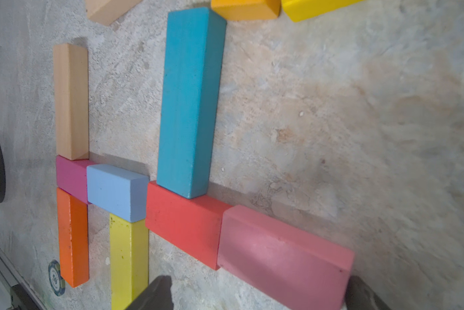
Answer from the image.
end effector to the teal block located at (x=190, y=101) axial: 53 mm
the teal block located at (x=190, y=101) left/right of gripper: left
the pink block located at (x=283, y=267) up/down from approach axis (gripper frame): up by 5 mm
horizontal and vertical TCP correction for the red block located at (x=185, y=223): left by 40 mm, then up by 1 mm
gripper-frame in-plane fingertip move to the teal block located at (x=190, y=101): left by 35 mm, then up by 60 mm
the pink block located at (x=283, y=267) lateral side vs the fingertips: right
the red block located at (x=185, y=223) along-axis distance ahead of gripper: 34 mm
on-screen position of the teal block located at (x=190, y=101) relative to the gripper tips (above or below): above
